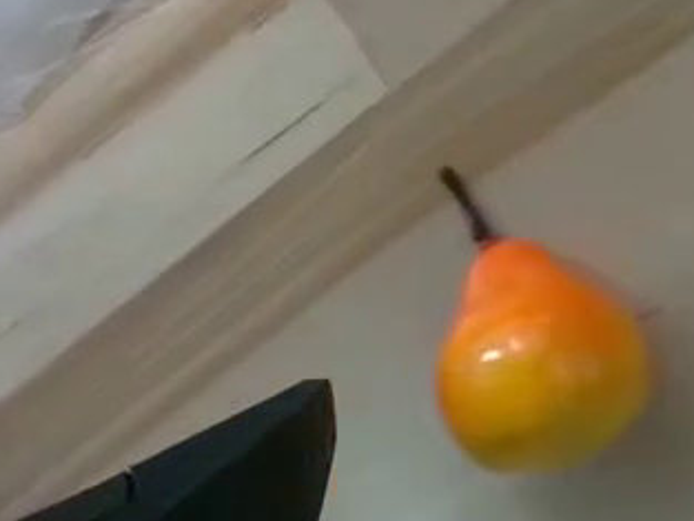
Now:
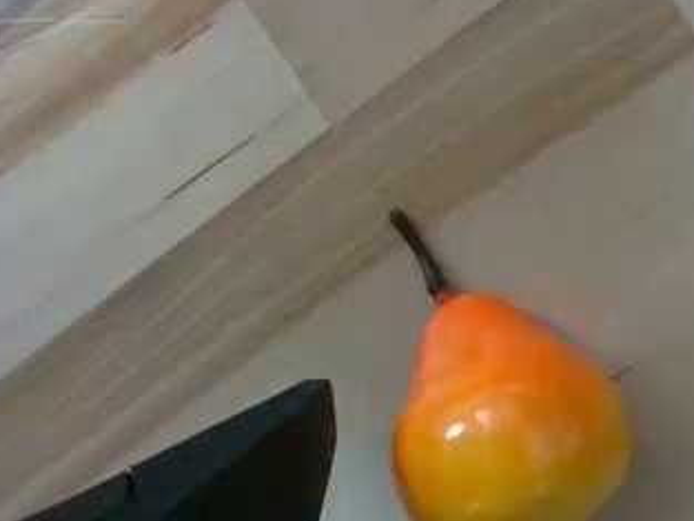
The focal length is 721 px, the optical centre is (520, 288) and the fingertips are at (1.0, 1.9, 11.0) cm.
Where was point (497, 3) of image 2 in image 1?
out of view
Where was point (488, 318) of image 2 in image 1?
[524, 262]
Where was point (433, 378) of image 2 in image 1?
[473, 310]
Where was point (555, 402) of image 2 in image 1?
[579, 334]
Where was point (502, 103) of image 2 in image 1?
[541, 68]
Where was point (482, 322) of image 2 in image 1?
[518, 266]
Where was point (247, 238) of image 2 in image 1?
[316, 192]
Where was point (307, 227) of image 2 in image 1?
[368, 181]
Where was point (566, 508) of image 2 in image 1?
[588, 432]
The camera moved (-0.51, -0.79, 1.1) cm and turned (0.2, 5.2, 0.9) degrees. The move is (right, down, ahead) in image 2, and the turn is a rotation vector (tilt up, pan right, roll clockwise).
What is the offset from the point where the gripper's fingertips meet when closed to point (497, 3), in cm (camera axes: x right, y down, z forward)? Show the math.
In image 1: out of view, so can't triangulate
Estimated depth: about 10.4 cm
Right of the camera = (x - centre x) * depth / focal length = (497 - 520) * 10.4 / 721 = -0.3 cm
Down from the camera = (y - centre y) * depth / focal length = (3 - 288) * 10.4 / 721 = -4.1 cm
Offset = (right, down, depth) - fingertips = (-0.3, -4.1, 10.4) - (1.0, 1.9, 11.0) = (-1.3, -6.0, -0.6) cm
Between the fingers? no
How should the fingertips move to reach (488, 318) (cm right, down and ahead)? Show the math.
In image 1: (524, 262)
Lens distortion: small
Without the rotation = (524, 262) rotated by (-0.2, -5.2, -0.9) degrees = (458, 265)
Parallax in y = 265 - 318 = -53 px
Pixels from centre = 265 - 288 = -23 px
Depth = (focal length * move down - pixels from centre * move ahead) / parallax = (721 * (-0.79) - (-23) * 1.1) / (-53) = (-569.59 - (-25.3)) / (-53) = -544.29 / (-53) = 10.3 cm
Right of the camera = (x - centre x) * depth / focal length = (488 - 520) * 10.3 / 721 = -0.5 cm
Down from the camera = (y - centre y) * depth / focal length = (318 - 288) * 10.3 / 721 = 0.4 cm
Offset = (right, down, depth) - fingertips = (-0.5, 0.4, 10.3) - (1.0, 1.9, 11.0) = (-1.5, -1.5, -0.7) cm
Between the fingers? maybe
